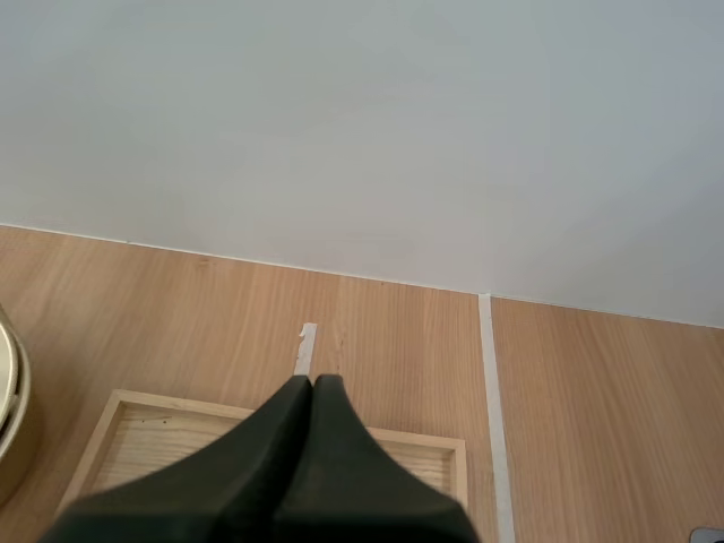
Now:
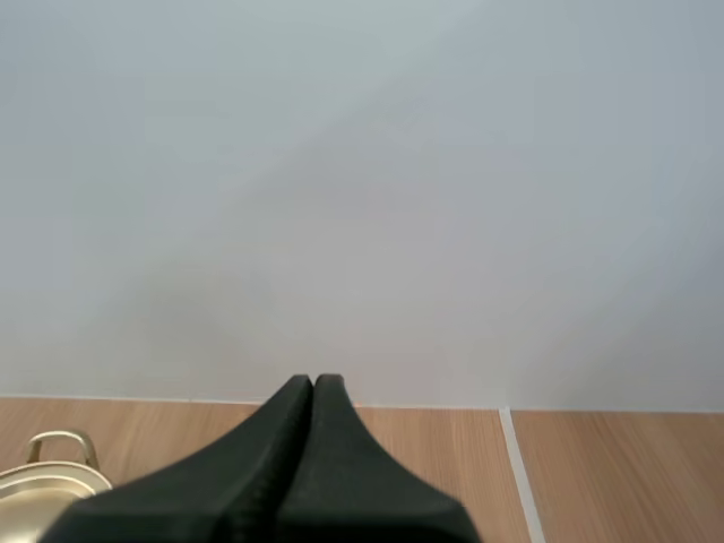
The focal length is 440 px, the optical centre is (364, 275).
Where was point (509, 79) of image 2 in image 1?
out of view
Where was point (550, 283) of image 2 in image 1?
[581, 151]
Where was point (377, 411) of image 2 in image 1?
[342, 279]
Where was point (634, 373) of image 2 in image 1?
[635, 275]
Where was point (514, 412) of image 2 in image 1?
[494, 299]
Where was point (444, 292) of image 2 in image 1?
[447, 144]
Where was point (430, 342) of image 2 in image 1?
[418, 207]
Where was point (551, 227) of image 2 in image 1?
[609, 71]
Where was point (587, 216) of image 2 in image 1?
[663, 60]
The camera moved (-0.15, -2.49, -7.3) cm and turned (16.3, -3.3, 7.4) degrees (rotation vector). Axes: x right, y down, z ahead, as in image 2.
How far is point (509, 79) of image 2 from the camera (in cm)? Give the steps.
Match in image 1: out of view, so can't triangulate
Depth ~ 27.4 cm
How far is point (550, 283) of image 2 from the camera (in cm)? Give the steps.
Match in image 1: (581, 151)
Lens distortion: small
With the camera's turn undone = (581, 151) rotated by (-16.3, 3.3, -7.4) degrees = (593, 250)
Shift in x = 593 - 550 = 43 px
Pixels from centre = 593 - 364 = 229 px
Depth = (focal length * move right - pixels from centre * move ahead) / shift = (440 * (-0.15) - 229 * (-7.3)) / 43 = (-66 - (-1671.7)) / 43 = 1605.7 / 43 = 37.3 cm
